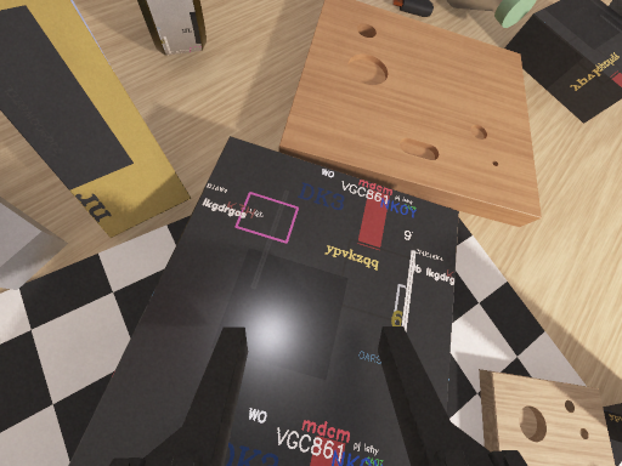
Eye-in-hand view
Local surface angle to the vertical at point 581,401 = 90°
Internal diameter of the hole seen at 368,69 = 3.3cm
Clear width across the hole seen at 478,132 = 1.4cm
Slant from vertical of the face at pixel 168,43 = 23°
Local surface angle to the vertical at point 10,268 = 1°
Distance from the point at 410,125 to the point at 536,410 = 19.6cm
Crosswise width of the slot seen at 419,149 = 1.4cm
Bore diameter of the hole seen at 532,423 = 1.7cm
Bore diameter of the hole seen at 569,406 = 0.6cm
